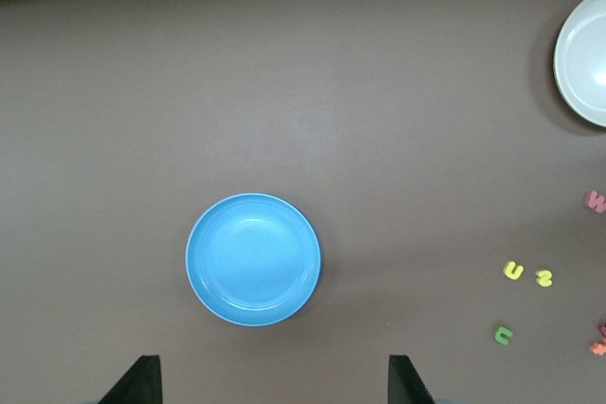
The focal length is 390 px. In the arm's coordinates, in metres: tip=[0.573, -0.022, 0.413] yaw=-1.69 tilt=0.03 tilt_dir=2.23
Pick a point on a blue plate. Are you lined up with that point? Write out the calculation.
Blue plate: pixel (252, 260)
Spot straight below the gripper: (299, 229)
Offset right in the image ~ -0.073 m
Offset up in the image ~ -0.046 m
Image right, in the arm's axes = (cos(yaw), sin(yaw)) = (cos(-1.69), sin(-1.69)) = (-0.119, -0.993)
Image up, in the arm's axes = (-sin(yaw), cos(yaw)) = (0.993, -0.119)
Move = offset right * image right + offset up * image up = -0.073 * (-0.119, -0.993) + (-0.046) * (0.993, -0.119) = (-0.037, 0.078) m
Goal = tip + move = (0.573, -0.022) + (-0.037, 0.078) = (0.536, 0.056) m
Length of the move = sqrt((-0.037)**2 + 0.078**2) = 0.086 m
Lined up (within 0.02 m)? 0.086 >= 0.02, so no
